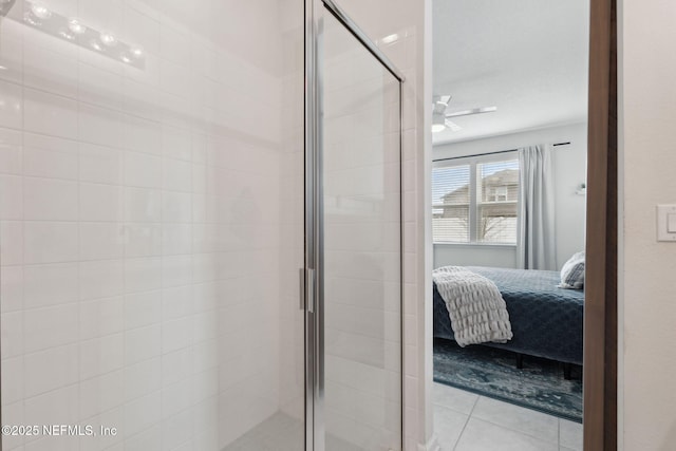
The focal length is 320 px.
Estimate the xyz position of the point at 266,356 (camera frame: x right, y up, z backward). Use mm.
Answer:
(-279, -512, -1245)

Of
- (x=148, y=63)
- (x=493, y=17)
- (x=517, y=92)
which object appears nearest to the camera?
(x=148, y=63)

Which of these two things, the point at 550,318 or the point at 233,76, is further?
the point at 550,318

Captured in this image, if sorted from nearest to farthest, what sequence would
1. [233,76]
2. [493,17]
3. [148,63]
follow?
[148,63] < [233,76] < [493,17]

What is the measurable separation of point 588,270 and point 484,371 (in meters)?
1.58

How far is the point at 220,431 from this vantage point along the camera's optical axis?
1.22m

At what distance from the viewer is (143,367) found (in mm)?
1116

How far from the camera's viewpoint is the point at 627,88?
1150 mm

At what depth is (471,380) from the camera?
2.41m

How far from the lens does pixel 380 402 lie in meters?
1.45

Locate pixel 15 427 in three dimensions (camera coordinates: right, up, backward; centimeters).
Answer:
(-84, -52, -83)

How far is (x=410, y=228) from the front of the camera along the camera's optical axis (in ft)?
5.21

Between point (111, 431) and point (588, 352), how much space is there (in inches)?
70.0

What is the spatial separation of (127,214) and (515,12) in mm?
2700

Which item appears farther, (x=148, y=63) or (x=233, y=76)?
(x=233, y=76)

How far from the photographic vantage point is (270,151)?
4.14 ft

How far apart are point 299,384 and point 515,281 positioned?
276 centimetres

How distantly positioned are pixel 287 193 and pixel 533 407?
84.3 inches

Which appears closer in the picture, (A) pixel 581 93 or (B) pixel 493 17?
(B) pixel 493 17

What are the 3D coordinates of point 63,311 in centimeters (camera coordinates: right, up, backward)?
(-81, -25, -94)

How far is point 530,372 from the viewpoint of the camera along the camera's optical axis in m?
2.54

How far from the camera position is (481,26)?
2.39 m

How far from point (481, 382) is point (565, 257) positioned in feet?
10.8
